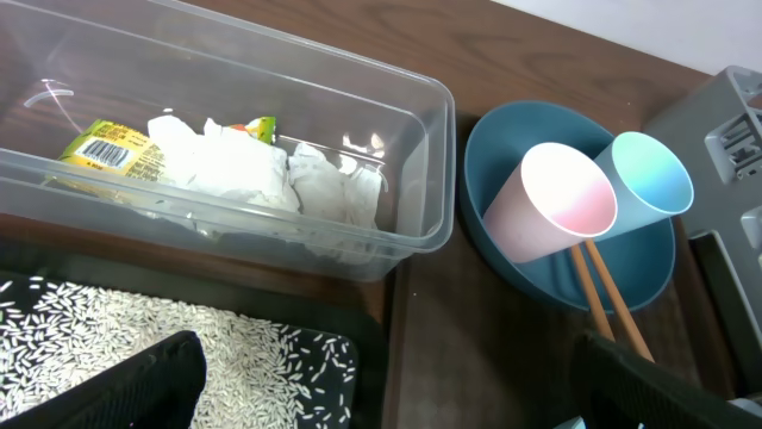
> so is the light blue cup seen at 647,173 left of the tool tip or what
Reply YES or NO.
NO
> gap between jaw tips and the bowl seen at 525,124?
33.8 centimeters
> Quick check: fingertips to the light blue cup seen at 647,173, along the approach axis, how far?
24.5 centimeters
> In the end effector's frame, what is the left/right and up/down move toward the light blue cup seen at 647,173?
22.9 centimeters to the right; 4.2 centimeters down
